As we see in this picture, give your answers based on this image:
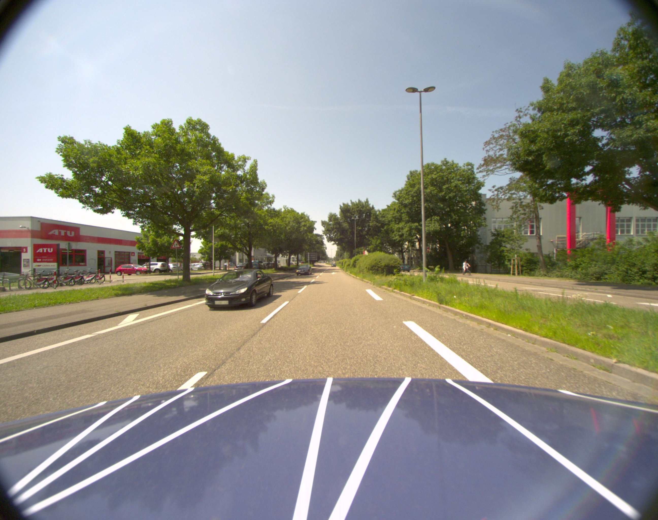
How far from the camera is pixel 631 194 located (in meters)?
12.9

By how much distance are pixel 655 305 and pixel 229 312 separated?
16.3 metres

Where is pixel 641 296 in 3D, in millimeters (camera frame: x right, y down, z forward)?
(14352, 1562, 10654)

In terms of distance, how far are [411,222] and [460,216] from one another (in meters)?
6.93

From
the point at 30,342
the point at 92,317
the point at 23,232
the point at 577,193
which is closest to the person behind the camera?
the point at 30,342

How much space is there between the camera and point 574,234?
36402 millimetres

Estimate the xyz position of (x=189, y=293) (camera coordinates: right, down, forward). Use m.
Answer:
(-7.71, 1.70, 12.65)

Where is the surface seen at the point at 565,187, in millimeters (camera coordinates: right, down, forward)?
(13072, -4183, 12815)

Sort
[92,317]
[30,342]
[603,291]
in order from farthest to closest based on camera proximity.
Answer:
[603,291], [92,317], [30,342]

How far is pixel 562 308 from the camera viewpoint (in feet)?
19.4

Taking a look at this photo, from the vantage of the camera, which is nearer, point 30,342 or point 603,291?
point 30,342

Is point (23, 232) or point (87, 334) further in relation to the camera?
point (23, 232)

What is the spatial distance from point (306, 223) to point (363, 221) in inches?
610

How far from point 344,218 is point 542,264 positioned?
31954 millimetres

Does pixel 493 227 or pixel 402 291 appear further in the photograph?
pixel 493 227

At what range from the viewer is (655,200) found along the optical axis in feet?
39.7

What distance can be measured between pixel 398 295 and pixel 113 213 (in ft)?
56.9

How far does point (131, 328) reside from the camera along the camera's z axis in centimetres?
654

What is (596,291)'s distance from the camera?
12.5m

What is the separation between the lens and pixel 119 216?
13079 millimetres

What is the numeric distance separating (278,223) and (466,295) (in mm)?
18519

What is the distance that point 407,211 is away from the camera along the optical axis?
32.2m

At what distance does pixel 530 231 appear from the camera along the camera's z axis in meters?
40.2
